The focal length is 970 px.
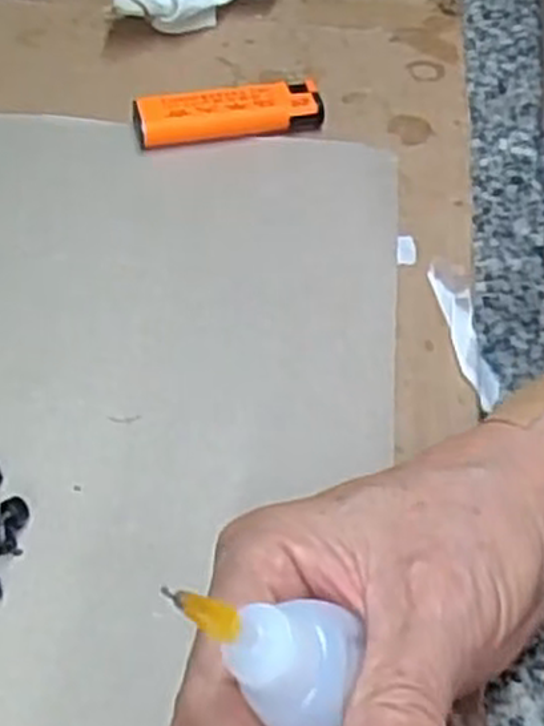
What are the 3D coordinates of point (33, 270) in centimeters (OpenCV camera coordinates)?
(-9.2, -3.6, 36.5)

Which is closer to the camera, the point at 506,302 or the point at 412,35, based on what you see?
the point at 506,302

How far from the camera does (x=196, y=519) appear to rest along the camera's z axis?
1.013ft

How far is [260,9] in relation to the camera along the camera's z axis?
0.473 metres

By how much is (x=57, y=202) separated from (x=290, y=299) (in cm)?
10.5

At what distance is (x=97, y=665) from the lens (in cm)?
27.6

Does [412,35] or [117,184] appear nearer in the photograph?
[117,184]

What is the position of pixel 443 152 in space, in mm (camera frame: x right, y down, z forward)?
(72, -90, 420)

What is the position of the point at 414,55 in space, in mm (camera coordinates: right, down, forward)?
(67, -147, 463)

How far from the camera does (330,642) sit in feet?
0.692

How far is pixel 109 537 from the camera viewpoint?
0.993ft

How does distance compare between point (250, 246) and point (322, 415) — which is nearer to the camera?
point (322, 415)

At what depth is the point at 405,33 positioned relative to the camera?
474mm

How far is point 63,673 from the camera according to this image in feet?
0.897

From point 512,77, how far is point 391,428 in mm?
227

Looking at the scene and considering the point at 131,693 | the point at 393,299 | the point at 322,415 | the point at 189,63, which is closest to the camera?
the point at 131,693

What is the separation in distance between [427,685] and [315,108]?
0.272 meters

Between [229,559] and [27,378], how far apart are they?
0.132 meters

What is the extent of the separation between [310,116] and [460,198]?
0.238ft

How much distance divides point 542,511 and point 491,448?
20 mm

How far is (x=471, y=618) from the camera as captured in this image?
0.224 m

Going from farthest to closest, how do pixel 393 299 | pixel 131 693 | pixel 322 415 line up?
1. pixel 393 299
2. pixel 322 415
3. pixel 131 693

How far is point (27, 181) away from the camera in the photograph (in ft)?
1.289
